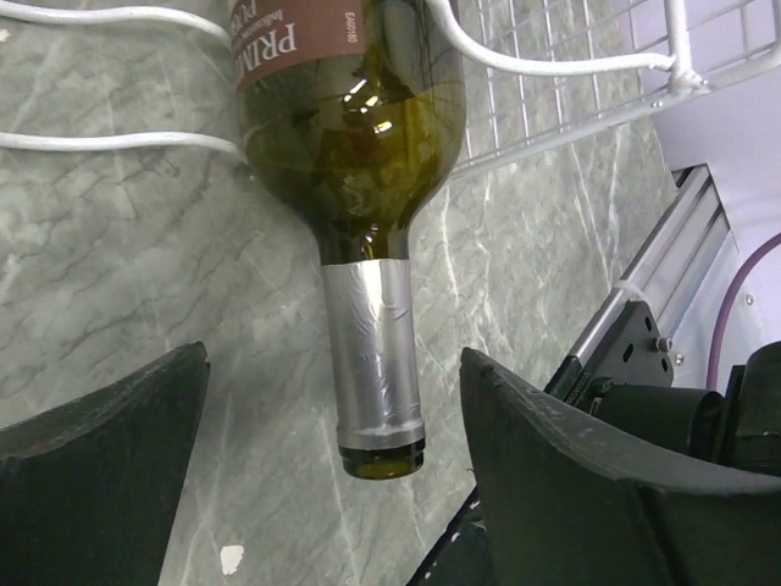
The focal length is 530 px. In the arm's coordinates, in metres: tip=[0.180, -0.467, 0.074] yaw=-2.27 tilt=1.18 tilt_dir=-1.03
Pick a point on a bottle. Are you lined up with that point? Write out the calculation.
Bottle: pixel (349, 66)
Going straight down, the gripper lands at: (244, 364)
Error right in the picture ≈ -0.010 m, after correcting for the viewing angle (in raw pixels, the point is right of the landing spot)
Error up in the picture ≈ 0.076 m
Picture right, in the arm's axes = (cos(yaw), sin(yaw)) = (cos(-2.27), sin(-2.27)) = (-0.644, -0.765)
Picture up, in the arm's axes = (-sin(yaw), cos(yaw)) = (0.765, -0.644)
Move = error right × picture right + error up × picture up = -0.010 × (-0.644, -0.765) + 0.076 × (0.765, -0.644) = (0.065, -0.041) m
New position = tip + move = (0.180, -0.467) + (0.065, -0.041) = (0.245, -0.508) m
Length of the move = √(0.065² + (-0.041)²) = 0.077 m
Lined up (within 0.02 m)? 0.077 ≥ 0.02, so no
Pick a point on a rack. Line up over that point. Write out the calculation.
Rack: pixel (726, 39)
Going straight down, the gripper lands at: (244, 364)
Error right in the picture ≈ 0.351 m
Error up in the picture ≈ 0.256 m
Picture right, in the arm's axes = (cos(yaw), sin(yaw)) = (cos(-2.27), sin(-2.27)) = (-0.644, -0.765)
Picture up, in the arm's axes = (-sin(yaw), cos(yaw)) = (0.765, -0.644)
Move = error right × picture right + error up × picture up = 0.351 × (-0.644, -0.765) + 0.256 × (0.765, -0.644) = (-0.030, -0.433) m
New position = tip + move = (0.180, -0.467) + (-0.030, -0.433) = (0.150, -0.900) m
Length of the move = √((-0.030)² + (-0.433)²) = 0.434 m
Already lined up (within 0.02 m)? 0.434 ≥ 0.02, so no
